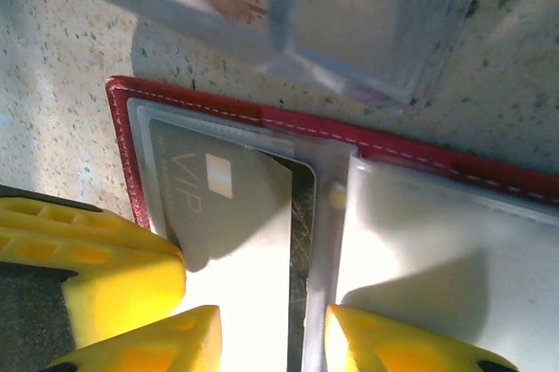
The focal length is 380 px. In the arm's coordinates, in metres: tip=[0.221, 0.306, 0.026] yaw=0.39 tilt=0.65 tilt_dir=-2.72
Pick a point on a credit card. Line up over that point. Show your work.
Credit card: pixel (212, 194)
Going straight down, the gripper lands at: (296, 299)
Error right in the image ≈ -0.026 m
Error up in the image ≈ 0.024 m
Image right, in the arm's axes = (cos(yaw), sin(yaw)) = (cos(0.39), sin(0.39)) = (0.925, 0.380)
Image up, in the arm's axes = (-sin(yaw), cos(yaw)) = (-0.380, 0.925)
Move = error right * image right + error up * image up = -0.026 * (0.925, 0.380) + 0.024 * (-0.380, 0.925) = (-0.033, 0.012) m
Goal = tip + move = (0.221, 0.306) + (-0.033, 0.012) = (0.188, 0.318) m
Distance to move = sqrt((-0.033)^2 + 0.012^2) = 0.035 m
Lined up to begin with (within 0.02 m)? 0.035 >= 0.02, so no
